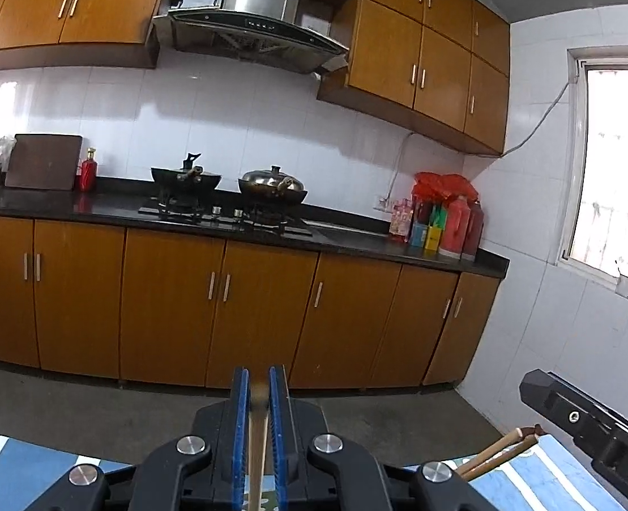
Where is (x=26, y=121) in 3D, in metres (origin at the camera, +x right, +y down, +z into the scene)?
(-1.474, -0.777, 1.289)

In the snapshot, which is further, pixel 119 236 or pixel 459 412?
pixel 459 412

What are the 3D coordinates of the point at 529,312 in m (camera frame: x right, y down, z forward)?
(1.191, 0.273, 1.628)

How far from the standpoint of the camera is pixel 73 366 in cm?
116.9

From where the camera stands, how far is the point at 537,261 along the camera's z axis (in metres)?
1.638

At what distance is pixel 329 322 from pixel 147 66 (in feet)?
5.031

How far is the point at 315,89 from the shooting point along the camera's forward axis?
1812mm

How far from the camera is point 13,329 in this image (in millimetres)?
1030

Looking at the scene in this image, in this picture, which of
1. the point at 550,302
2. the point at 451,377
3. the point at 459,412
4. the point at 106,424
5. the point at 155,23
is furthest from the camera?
the point at 451,377

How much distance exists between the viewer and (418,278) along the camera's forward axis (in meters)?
1.624

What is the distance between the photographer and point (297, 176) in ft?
6.207

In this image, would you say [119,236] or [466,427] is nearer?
[119,236]

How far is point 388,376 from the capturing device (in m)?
1.734

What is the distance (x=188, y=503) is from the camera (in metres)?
0.054

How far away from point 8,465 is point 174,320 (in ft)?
3.525

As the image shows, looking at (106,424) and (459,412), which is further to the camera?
(459,412)

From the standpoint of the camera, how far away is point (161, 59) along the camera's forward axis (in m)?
1.491

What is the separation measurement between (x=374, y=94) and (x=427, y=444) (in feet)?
5.466

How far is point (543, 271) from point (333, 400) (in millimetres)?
1316

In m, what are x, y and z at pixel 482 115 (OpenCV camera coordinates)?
(1.026, -0.837, 1.794)

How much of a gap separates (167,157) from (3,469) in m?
1.647

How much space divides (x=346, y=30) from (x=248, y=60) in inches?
21.21

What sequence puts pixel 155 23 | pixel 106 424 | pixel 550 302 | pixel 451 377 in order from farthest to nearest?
pixel 451 377 > pixel 550 302 > pixel 155 23 > pixel 106 424
